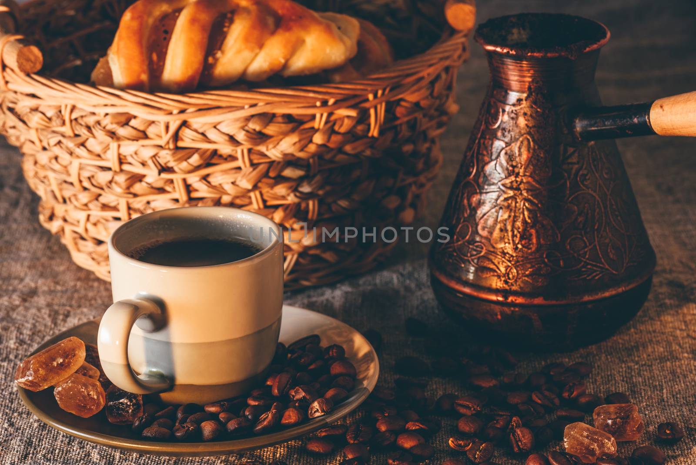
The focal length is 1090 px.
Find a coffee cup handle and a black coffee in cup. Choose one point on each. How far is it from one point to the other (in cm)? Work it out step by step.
Coffee cup handle: at (119, 345), depth ≈ 41.4 cm
Black coffee in cup: at (194, 251), depth ≈ 45.2 cm
Difference across the image ≈ 4.2 cm
Depth difference = 45.2 - 41.4 = 3.8 cm
Total distance = sqrt(difference across the image^2 + depth difference^2) = sqrt(4.2^2 + 3.8^2) = 5.7 cm
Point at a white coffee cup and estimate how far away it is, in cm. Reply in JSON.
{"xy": [192, 308], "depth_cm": 42.2}
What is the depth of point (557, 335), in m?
0.489
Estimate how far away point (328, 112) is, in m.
0.505
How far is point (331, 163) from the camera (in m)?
0.526
